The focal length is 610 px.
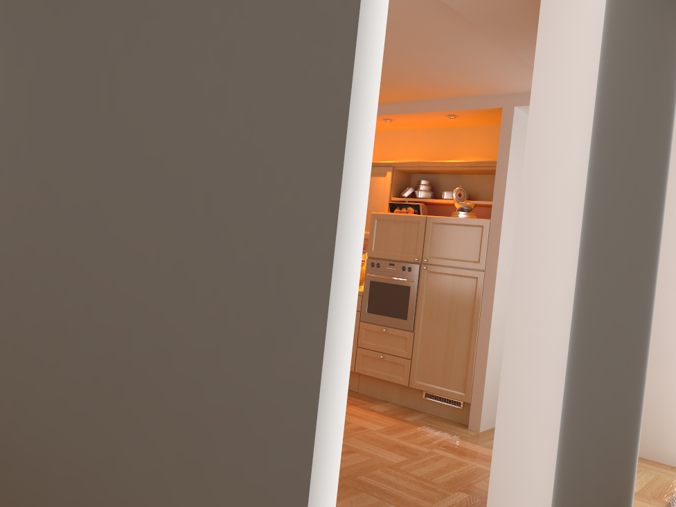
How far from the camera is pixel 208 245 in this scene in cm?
161

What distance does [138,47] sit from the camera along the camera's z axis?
6.16ft

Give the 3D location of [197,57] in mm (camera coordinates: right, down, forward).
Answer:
(-387, -541, 1686)

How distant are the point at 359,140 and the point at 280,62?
30 cm

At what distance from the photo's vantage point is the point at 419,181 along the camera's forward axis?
19.3ft

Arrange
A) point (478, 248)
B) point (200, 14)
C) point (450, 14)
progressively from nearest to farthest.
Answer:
point (200, 14) → point (450, 14) → point (478, 248)

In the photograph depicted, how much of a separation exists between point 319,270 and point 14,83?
71.3 inches

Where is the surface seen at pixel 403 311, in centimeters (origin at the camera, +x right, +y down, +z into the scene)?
(58, 51, 543)

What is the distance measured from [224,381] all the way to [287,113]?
680 mm

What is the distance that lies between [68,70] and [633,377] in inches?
112

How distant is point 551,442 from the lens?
7.56 feet

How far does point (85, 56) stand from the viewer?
2.09 metres

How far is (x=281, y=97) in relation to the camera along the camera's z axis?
4.82 feet

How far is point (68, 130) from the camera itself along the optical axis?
213 cm

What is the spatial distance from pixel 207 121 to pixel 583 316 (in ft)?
5.29

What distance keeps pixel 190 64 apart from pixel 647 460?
4527 millimetres

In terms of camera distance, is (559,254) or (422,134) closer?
(559,254)

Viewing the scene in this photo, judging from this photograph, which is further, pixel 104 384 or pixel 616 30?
pixel 616 30

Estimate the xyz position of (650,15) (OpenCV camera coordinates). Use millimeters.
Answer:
(1378, -1051, 2720)

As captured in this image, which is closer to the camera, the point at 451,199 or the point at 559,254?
the point at 559,254

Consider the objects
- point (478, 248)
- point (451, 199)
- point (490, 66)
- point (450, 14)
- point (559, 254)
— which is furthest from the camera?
point (451, 199)

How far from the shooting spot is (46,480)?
209cm

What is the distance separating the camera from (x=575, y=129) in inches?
91.0
